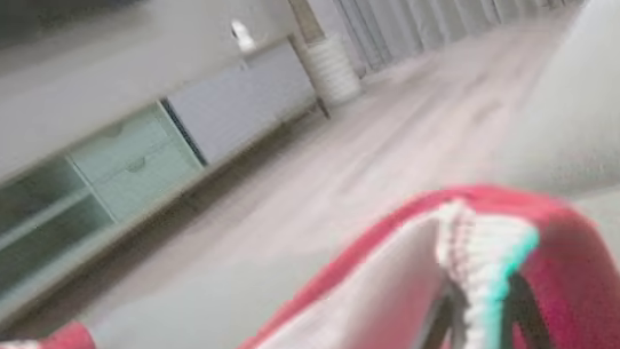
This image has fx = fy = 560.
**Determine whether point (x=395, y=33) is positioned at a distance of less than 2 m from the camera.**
No.

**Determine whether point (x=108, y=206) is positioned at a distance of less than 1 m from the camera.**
No.

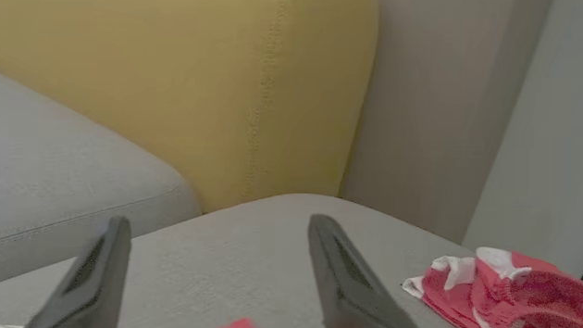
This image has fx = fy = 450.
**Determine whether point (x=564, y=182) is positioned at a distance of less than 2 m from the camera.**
Yes.

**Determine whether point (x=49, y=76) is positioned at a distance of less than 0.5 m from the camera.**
No.

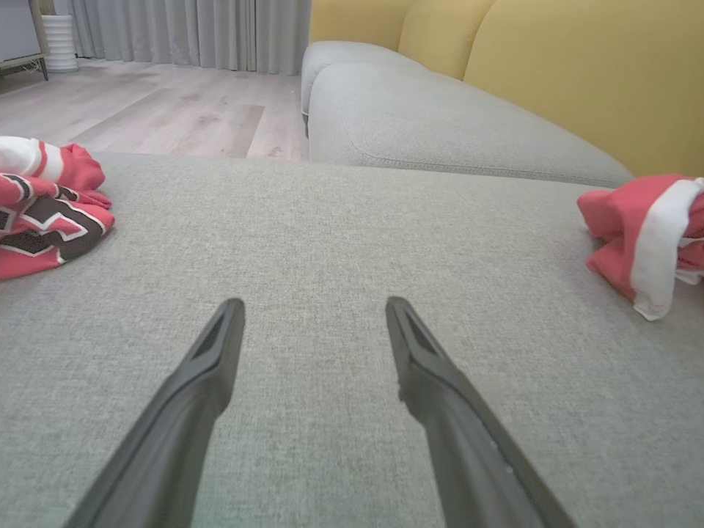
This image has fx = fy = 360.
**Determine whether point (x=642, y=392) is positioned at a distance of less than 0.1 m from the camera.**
No.

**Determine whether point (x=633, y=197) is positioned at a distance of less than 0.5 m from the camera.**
Yes.

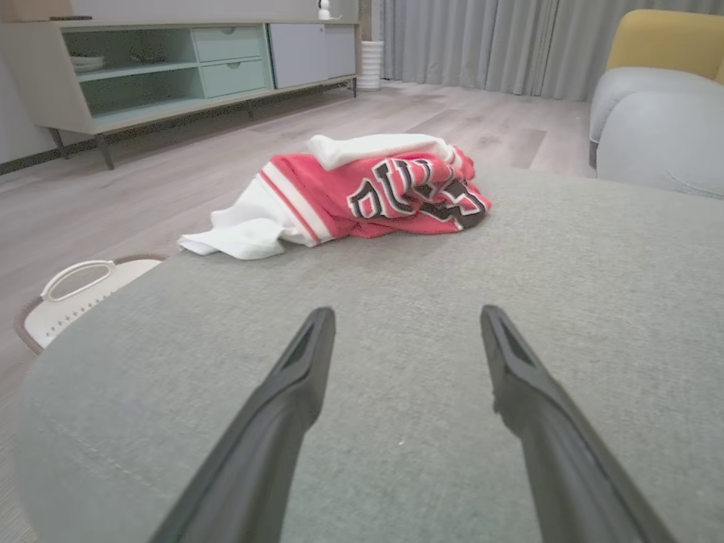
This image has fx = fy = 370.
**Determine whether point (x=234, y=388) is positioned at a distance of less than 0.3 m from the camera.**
Yes.

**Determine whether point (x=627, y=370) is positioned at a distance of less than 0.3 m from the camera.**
Yes.

